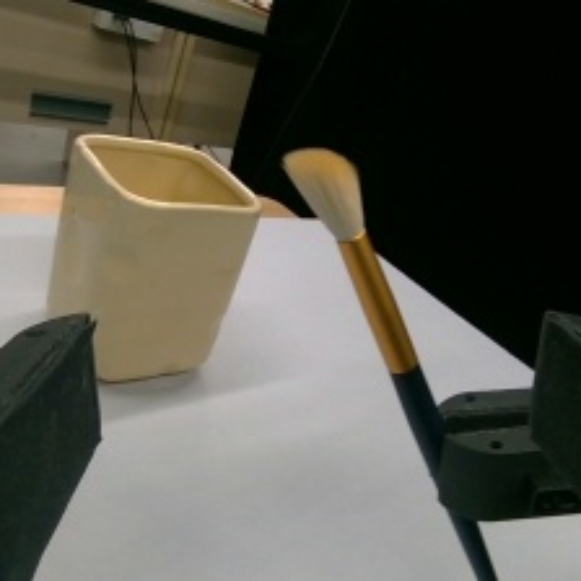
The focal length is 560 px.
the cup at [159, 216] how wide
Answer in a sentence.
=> The width of the cup at [159, 216] is 9.4cm.
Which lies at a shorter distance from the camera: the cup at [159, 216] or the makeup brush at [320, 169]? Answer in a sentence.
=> When the cup at [159, 216] and the makeup brush at [320, 169] are compared by distance to the camera, the closer is the makeup brush.
